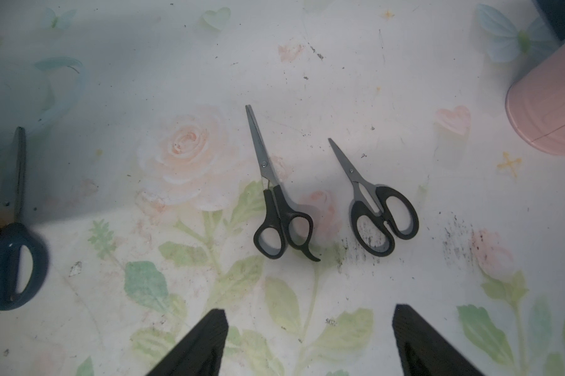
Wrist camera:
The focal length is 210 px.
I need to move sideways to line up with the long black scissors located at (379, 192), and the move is 7.2 cm to the right.
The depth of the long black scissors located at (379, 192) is 20.1 cm.
